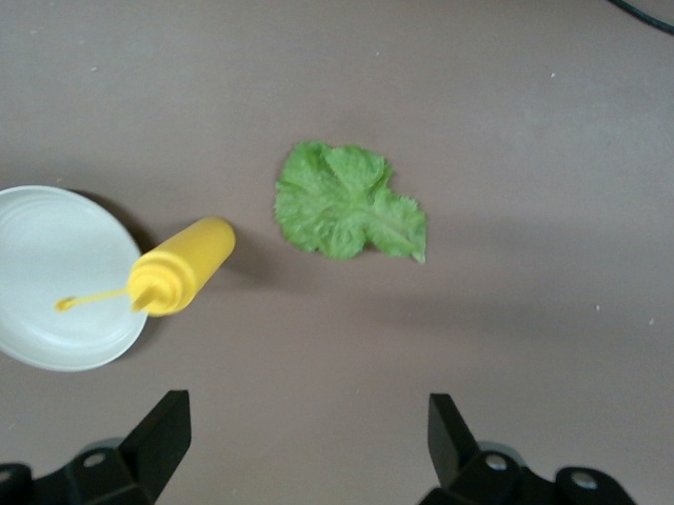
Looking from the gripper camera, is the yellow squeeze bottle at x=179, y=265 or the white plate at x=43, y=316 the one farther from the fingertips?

white plate

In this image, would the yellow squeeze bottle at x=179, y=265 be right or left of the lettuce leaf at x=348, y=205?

left

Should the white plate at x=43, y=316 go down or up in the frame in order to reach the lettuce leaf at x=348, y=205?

up

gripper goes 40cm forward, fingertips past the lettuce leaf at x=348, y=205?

Yes.

